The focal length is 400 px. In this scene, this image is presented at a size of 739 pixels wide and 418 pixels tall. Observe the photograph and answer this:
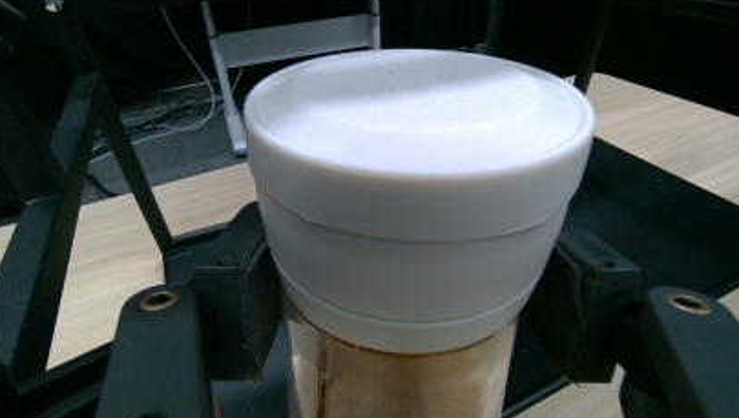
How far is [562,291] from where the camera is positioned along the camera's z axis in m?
0.075

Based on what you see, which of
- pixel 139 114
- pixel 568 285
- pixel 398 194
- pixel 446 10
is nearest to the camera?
pixel 398 194

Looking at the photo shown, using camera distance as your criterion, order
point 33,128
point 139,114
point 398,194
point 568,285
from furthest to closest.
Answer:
point 139,114
point 33,128
point 568,285
point 398,194

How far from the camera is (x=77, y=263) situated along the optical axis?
285 millimetres

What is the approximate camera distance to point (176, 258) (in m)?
0.270

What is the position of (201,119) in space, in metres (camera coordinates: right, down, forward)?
(-0.789, -0.421, 1.845)

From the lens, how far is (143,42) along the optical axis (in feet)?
5.682

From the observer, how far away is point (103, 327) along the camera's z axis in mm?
241

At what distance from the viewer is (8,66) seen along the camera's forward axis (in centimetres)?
109.9

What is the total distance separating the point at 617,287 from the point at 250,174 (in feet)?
1.129

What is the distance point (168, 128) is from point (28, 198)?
6.273 ft

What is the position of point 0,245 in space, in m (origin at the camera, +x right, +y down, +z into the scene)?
(-0.288, 0.029, 0.303)

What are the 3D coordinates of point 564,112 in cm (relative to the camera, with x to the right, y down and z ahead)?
(3.0, -1.5, 6.0)

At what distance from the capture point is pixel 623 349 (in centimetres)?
6.8

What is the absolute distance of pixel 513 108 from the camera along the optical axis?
0.061 m

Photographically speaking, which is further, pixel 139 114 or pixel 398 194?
pixel 139 114

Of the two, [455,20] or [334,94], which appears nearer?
[334,94]

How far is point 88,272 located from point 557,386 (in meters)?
0.306

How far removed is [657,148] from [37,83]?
1722 millimetres

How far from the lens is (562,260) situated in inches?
2.95

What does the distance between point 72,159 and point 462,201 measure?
139mm

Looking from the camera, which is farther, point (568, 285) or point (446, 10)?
point (446, 10)
